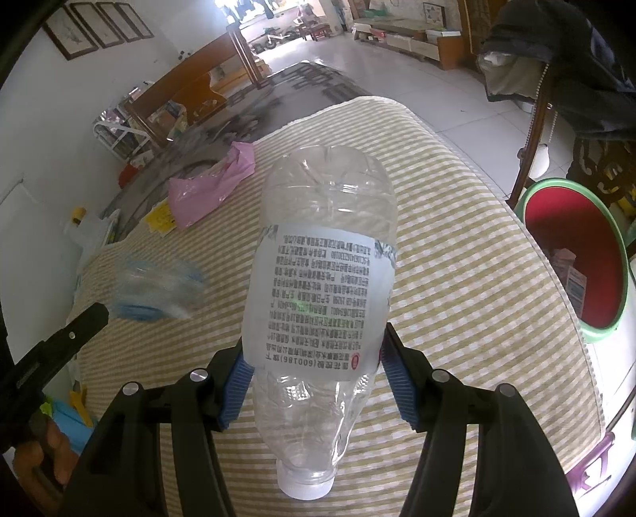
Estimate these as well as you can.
Tell me how far into the scene point (340,134) sits, measured from the camera.
A: 2006 millimeters
B: 280 millimeters
C: 1041 millimeters
D: 540 millimeters
Answer:
B: 280 millimeters
Which lies at the greater depth: point (245,231) or point (474,276)?
A: point (245,231)
B: point (474,276)
Answer:
A: point (245,231)
Tell me the distance from the viewpoint to point (209,159).
A: 388 millimeters
B: 677 millimeters
Answer:
A: 388 millimeters
How much distance separates the camera from point (393,179)?
A: 483 millimeters
B: 1047 millimeters
C: 103 millimeters
D: 223 millimeters
Answer:
D: 223 millimeters
Camera distance of point (194,296)?
A: 253 millimeters
B: 159 millimeters
C: 62 millimeters
D: 100 millimeters
Answer:
A: 253 millimeters
